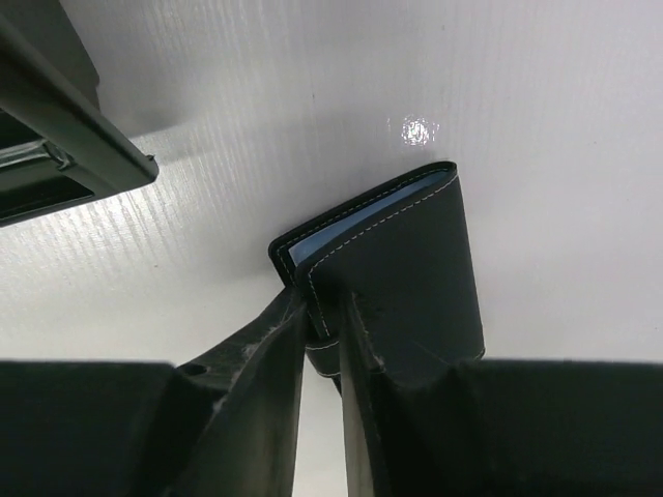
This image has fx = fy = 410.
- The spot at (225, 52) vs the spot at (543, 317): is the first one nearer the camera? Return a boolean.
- true
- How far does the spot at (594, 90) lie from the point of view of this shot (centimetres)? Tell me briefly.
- It's 17.2 cm away.
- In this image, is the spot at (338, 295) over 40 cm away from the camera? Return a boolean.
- false
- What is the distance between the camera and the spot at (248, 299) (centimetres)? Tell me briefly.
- That's 17.6 cm.
